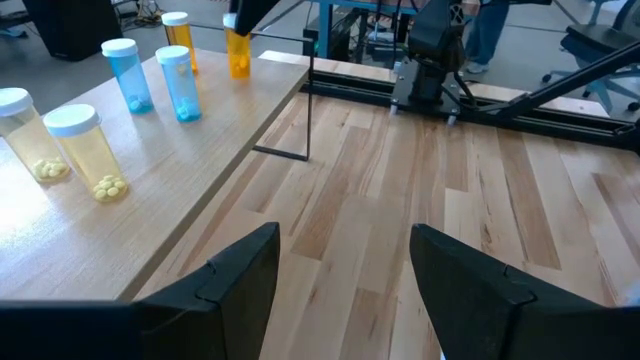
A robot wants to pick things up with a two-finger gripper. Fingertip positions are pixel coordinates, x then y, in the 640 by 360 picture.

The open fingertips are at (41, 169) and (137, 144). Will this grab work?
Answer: Yes

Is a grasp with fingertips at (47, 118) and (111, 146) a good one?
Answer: No

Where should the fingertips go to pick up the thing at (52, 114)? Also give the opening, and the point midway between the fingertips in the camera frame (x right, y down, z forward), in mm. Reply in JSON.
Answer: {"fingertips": [[47, 170], [131, 142]], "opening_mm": 49, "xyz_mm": [-150, -17, 208]}

